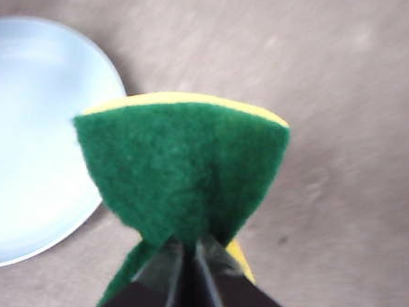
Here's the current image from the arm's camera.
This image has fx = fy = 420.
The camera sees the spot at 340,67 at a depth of 13.7 inches.
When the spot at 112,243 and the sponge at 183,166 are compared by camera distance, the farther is the spot at 112,243.
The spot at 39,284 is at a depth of 11.5 inches.
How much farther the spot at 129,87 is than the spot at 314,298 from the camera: 2.3 inches.
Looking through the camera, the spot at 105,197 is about 5.9 inches away.
